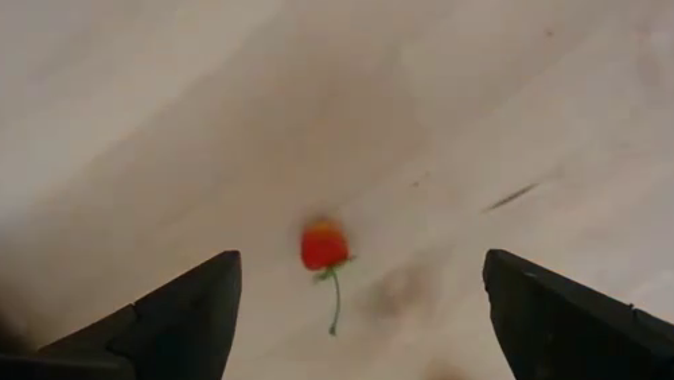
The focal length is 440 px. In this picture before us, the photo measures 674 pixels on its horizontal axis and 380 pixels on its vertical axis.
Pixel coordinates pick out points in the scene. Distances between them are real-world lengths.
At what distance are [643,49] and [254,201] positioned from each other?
20.7 cm

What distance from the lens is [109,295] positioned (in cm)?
22.3

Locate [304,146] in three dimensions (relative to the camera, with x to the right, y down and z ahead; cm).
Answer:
(-1.6, -2.1, 21.4)

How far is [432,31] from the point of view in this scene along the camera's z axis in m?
0.206

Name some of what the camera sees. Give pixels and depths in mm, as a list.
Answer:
- strawberry (324, 245): 220 mm

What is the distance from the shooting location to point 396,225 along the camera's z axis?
233mm

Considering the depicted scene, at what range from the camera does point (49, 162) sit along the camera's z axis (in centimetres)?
19.9

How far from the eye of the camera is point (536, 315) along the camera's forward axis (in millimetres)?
74

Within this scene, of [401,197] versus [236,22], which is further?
[401,197]

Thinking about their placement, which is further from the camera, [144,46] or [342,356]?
[342,356]

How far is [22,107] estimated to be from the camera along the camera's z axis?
190 mm

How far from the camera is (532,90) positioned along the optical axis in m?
0.221

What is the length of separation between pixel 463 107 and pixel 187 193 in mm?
143

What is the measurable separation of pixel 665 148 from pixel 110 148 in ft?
0.933

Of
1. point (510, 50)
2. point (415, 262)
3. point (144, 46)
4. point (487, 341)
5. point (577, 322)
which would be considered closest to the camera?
point (577, 322)

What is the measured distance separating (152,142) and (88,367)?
0.570 feet

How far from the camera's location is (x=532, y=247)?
0.248m

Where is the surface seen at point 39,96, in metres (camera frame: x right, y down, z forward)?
(-0.136, -0.043, 0.190)
